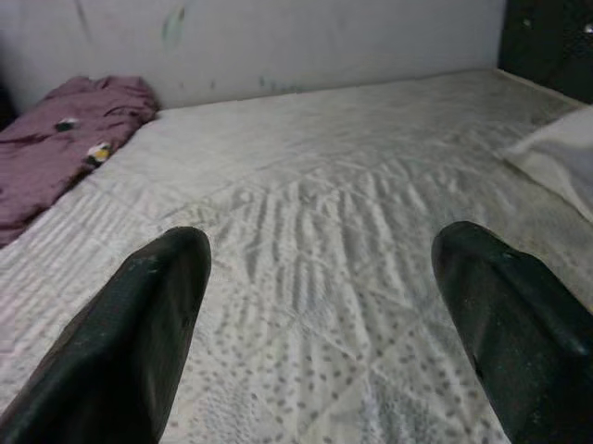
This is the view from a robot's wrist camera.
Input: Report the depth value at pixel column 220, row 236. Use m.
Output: ~0.622 meters
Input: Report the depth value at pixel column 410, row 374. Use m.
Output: ~0.367 meters
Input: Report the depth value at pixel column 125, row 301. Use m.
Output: ~0.064 meters
